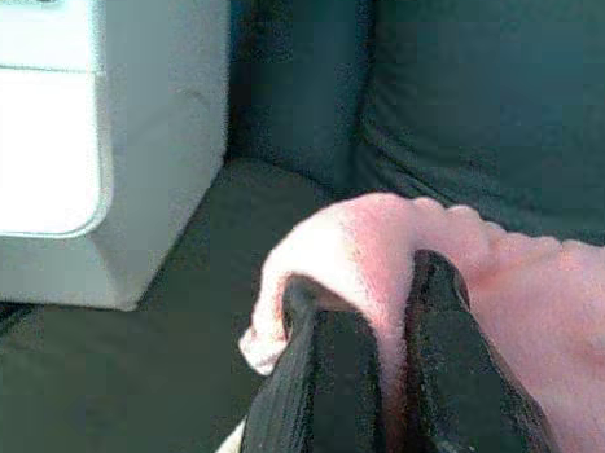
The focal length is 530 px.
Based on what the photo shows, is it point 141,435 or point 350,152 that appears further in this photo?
point 350,152

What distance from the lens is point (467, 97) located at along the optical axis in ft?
1.809

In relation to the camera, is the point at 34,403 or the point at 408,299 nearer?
the point at 408,299

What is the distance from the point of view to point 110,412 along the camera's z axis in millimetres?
332

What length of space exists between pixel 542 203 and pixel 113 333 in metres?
0.442

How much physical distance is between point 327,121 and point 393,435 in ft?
1.999

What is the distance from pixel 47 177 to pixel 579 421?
0.251 metres

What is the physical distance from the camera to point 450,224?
115 mm

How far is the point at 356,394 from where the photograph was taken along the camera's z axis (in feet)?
0.203

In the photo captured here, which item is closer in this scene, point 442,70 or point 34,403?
point 34,403

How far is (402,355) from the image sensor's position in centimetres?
7.3

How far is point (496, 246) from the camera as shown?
0.400 feet

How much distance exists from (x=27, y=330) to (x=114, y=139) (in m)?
0.157

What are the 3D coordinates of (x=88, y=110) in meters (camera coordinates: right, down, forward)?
(-0.102, -0.055, 0.261)

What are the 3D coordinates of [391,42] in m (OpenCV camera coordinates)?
(0.101, -0.207, 0.590)

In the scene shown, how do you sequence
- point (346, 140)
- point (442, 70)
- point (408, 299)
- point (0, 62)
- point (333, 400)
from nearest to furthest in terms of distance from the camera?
point (333, 400)
point (408, 299)
point (0, 62)
point (442, 70)
point (346, 140)

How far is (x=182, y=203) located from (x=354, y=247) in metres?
0.406

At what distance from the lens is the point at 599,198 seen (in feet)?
1.775

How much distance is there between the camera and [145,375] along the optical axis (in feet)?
1.174

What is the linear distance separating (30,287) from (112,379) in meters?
0.085

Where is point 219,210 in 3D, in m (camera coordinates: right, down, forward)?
(-0.081, -0.016, 0.527)

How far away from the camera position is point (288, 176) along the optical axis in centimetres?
63.2

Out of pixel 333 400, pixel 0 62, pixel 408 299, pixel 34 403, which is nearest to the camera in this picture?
pixel 333 400
